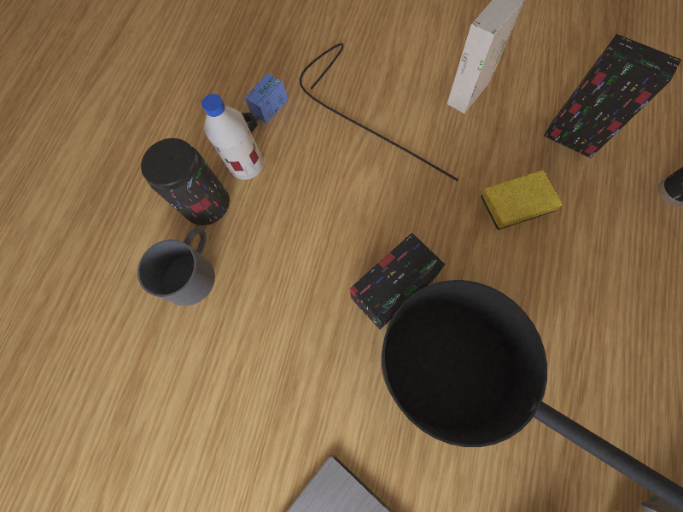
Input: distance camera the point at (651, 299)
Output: About 58.6 cm.
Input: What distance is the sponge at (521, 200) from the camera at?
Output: 62.0 cm or so.
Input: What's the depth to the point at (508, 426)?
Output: Depth: 46.5 cm.
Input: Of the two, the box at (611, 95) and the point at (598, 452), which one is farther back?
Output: The box at (611, 95) is the farther one.
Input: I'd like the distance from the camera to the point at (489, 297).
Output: The point at (489, 297) sits about 51.7 cm away.
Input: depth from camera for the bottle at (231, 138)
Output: 58.2 cm or so.
